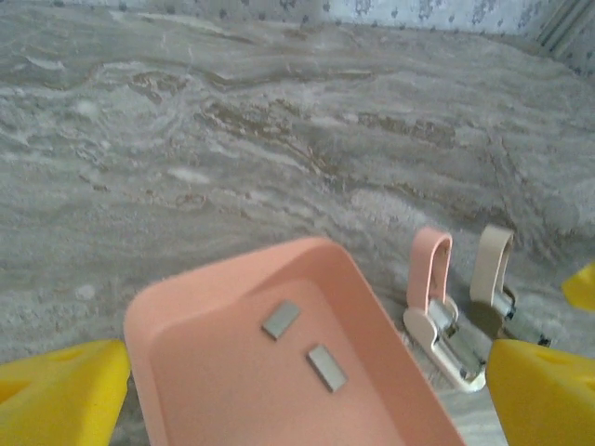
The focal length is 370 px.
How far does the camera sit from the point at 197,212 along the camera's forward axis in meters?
0.272

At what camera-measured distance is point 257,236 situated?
27.2 centimetres

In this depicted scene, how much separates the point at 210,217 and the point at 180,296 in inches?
3.23

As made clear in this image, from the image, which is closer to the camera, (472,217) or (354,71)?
(472,217)

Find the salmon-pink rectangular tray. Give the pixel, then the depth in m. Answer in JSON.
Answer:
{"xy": [205, 280], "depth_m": 0.204}

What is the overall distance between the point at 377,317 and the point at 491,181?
0.818 feet

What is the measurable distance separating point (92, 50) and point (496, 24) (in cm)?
64.2

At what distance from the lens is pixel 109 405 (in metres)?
0.086

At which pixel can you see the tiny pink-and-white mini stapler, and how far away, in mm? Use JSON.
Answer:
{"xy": [437, 311], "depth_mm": 246}

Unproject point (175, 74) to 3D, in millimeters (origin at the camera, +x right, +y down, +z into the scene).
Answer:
(-126, -148, 360)

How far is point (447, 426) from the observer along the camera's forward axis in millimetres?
181

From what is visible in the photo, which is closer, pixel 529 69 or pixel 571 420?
pixel 571 420

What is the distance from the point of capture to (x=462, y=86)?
0.491 metres

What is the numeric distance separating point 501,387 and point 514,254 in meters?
0.278

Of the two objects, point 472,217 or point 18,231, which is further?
point 472,217

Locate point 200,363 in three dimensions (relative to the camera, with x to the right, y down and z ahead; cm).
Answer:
(-5.8, 8.1, 20.9)

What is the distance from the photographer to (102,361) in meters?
0.083

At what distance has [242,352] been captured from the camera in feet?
0.715

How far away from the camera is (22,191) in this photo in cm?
24.7
